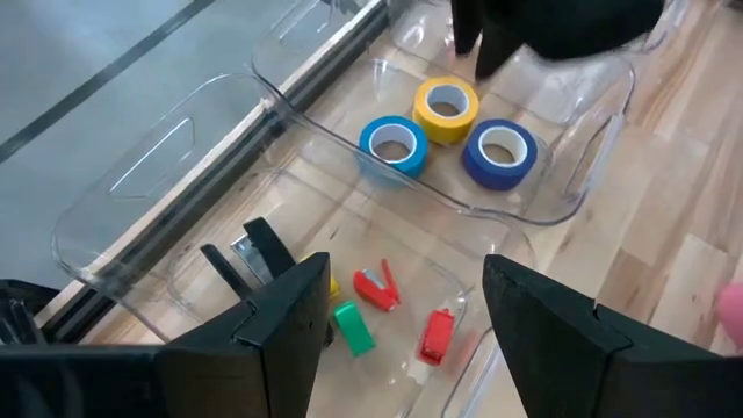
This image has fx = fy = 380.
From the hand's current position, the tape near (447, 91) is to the right.
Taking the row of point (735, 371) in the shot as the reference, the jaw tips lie above it.
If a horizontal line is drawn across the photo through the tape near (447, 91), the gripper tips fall below it.
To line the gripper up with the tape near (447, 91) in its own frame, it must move 4 cm up.
